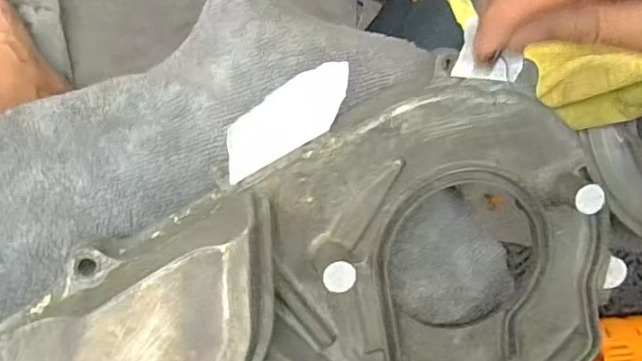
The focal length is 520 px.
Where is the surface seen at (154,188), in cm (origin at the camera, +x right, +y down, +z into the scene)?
(-7.1, 0.3, 22.3)

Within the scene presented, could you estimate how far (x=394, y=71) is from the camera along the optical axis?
22.3 centimetres

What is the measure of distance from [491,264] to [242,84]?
14.1cm

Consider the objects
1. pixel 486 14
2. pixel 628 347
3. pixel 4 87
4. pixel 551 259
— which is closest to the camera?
pixel 486 14

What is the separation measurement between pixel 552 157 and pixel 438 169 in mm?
49

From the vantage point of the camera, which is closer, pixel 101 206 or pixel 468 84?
pixel 468 84

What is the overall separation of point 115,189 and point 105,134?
2.6cm

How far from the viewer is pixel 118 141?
0.746 ft

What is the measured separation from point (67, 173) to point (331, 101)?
0.430 feet

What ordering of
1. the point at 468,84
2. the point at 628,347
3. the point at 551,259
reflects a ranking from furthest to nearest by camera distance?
the point at 628,347 → the point at 551,259 → the point at 468,84

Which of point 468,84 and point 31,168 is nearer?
point 468,84

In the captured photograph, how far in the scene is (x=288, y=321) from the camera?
0.213 metres

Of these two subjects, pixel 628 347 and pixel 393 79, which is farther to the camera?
pixel 628 347

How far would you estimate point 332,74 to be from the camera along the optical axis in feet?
0.618

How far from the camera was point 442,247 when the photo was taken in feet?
0.781

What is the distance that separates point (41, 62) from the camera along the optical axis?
636 millimetres

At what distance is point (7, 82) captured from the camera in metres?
0.632

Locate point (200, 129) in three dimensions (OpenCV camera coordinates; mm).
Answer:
(-51, -22, 216)

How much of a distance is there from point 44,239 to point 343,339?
0.144 meters

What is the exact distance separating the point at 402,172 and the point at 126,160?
11.8cm

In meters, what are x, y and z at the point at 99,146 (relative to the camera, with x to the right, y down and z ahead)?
(-0.099, -0.016, 0.230)

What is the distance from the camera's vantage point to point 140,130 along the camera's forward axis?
22.7cm

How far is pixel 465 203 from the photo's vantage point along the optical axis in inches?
9.90
